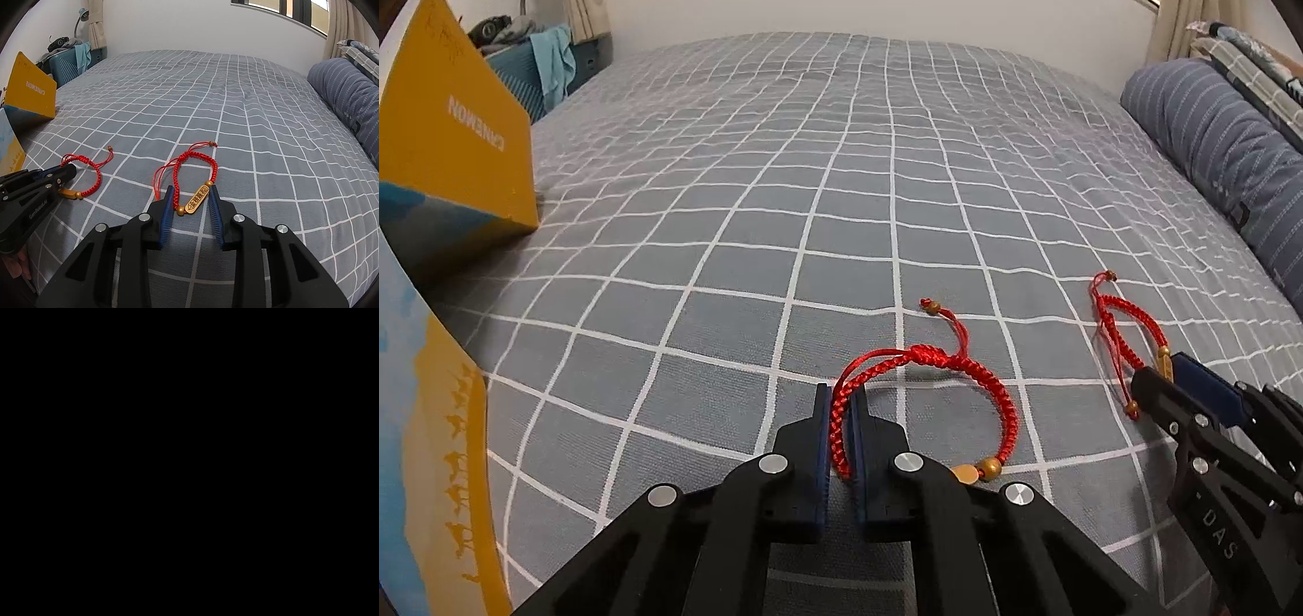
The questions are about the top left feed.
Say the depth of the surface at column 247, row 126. approx. 23.5cm
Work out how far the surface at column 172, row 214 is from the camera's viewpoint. approx. 10.1cm
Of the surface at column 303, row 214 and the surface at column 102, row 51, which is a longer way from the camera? the surface at column 102, row 51
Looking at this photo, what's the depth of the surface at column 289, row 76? approx. 57.9cm
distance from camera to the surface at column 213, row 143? approx. 18.7cm
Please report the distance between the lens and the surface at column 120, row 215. approx. 10.6cm
